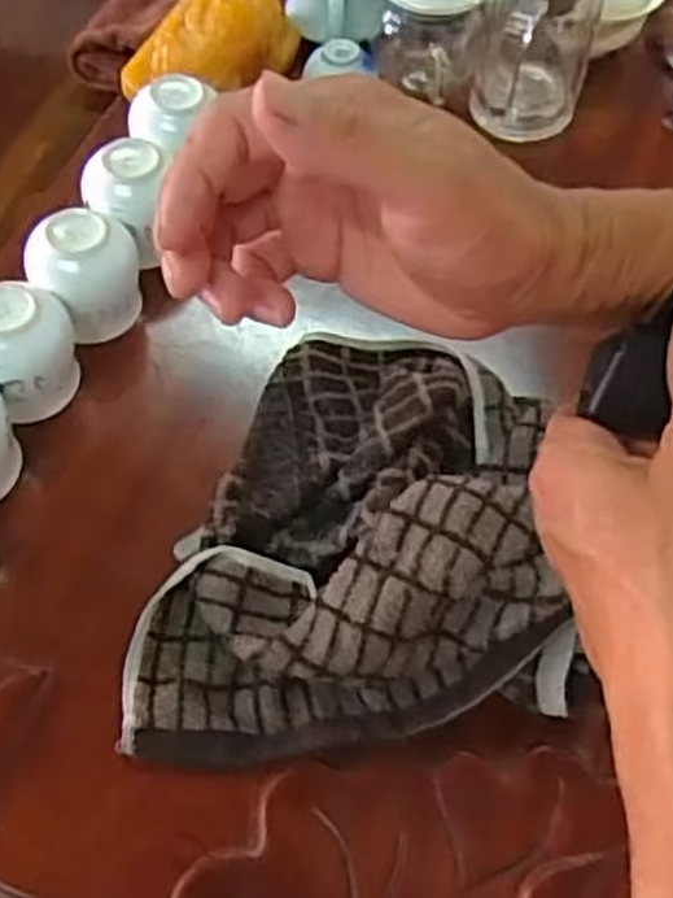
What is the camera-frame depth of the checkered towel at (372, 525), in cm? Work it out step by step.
Edge pixels: (125, 655), (574, 655)
Physical size across the line of sight: about 23.6 cm
Size in pixels = 574 - 125 = 449 px
Focal length: about 950 px
Distance = focal length * physical size / size in pixels = 950 * 23.6 / 449 = 49.9 cm
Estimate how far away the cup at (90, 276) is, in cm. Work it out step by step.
Edge pixels: (82, 207), (82, 345)
Physical size across the line of sight: about 8.6 cm
Size in pixels = 345 - 207 = 138 px
Distance = focal length * physical size / size in pixels = 950 * 8.6 / 138 = 59.2 cm
